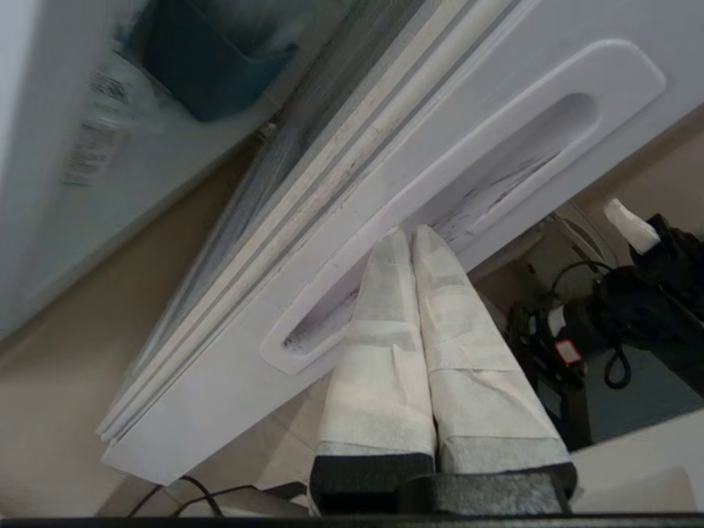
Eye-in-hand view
quick q: the spot at pixel (37,304) farther from cam than the recessed handle at (486,190)? Format: JSON

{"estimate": true}

From where the camera is, is the spot at pixel (61,363) the more distant one compared to the spot at pixel (241,69)? Format: JSON

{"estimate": false}

Please report the distance between the lens and the spot at pixel (54,447). Measure in m. Format: JSON

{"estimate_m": 0.273}

